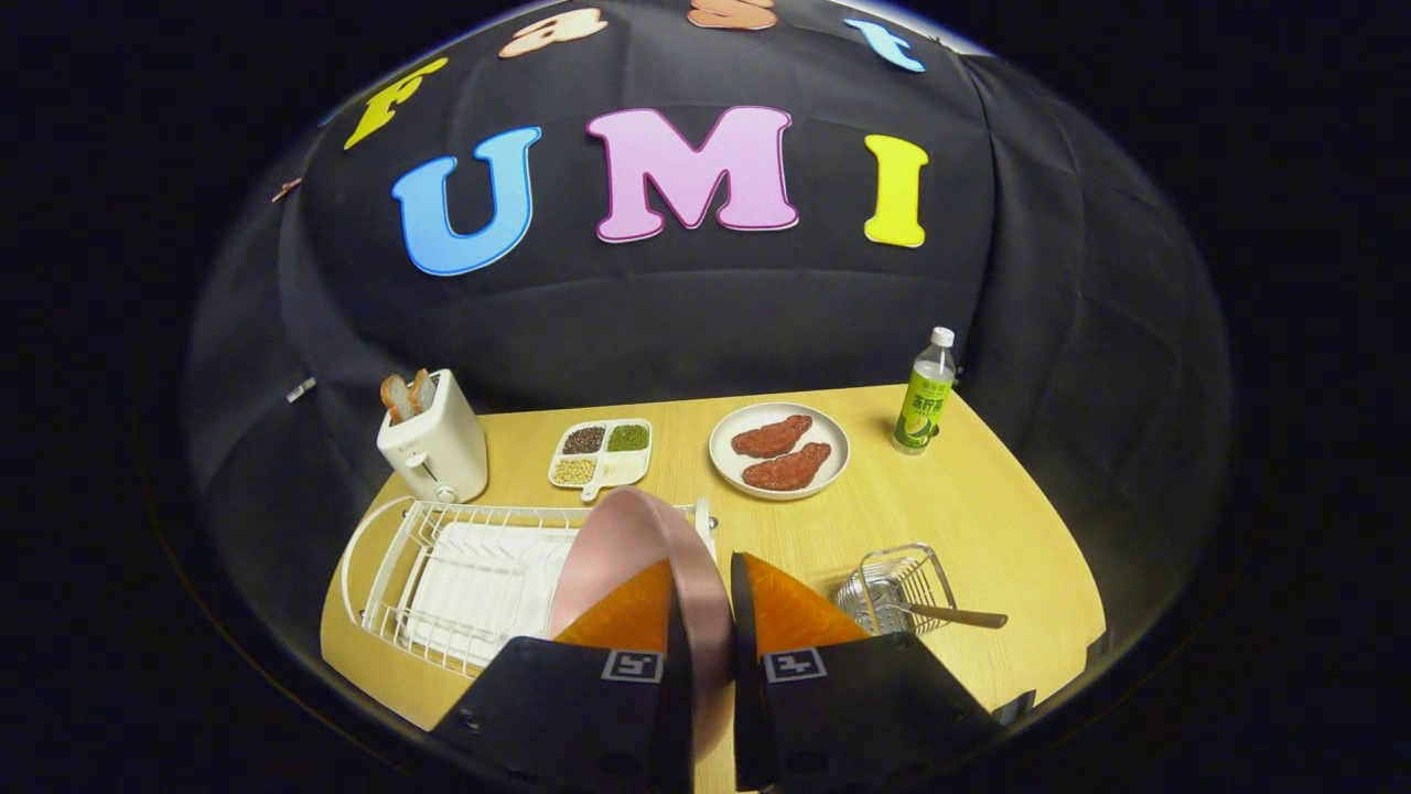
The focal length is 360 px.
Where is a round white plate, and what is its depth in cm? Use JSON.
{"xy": [728, 461], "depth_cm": 48.9}
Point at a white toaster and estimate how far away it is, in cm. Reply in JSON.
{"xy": [435, 447], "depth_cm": 36.8}
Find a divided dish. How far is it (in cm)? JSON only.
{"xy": [601, 455], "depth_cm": 50.1}
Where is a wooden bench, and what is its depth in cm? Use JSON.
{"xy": [970, 518], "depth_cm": 36.6}
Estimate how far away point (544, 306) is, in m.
0.55
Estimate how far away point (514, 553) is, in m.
0.36
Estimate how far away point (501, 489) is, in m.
0.46
